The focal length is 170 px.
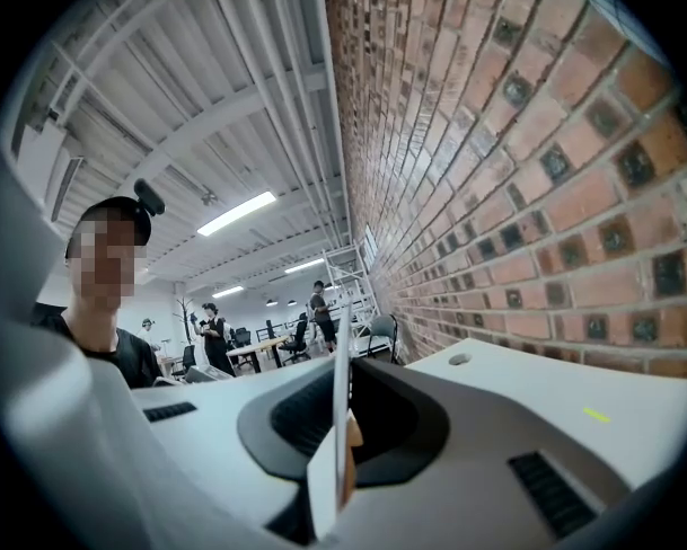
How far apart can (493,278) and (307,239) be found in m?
3.816

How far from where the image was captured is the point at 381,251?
1.335 m

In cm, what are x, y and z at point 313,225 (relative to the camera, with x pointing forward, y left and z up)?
(372.7, 69.1, 110.5)

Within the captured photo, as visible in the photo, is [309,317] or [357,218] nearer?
[357,218]

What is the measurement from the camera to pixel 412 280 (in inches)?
34.13

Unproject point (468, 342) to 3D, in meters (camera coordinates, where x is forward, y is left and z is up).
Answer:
(0.397, -0.350, -0.191)

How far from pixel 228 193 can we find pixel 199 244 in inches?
55.03

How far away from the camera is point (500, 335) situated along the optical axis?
1.054 ft

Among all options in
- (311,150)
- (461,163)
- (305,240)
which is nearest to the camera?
(461,163)

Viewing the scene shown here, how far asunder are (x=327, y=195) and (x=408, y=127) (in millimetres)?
2049

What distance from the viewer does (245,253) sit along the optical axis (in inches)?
150.88

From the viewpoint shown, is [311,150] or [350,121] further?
[311,150]

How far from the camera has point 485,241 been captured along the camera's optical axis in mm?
309

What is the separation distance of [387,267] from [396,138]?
94.6 cm

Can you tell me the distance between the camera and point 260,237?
11.205ft

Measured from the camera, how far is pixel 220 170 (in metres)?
1.635

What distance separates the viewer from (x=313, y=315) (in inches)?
128.75

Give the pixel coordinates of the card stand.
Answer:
(341, 371)
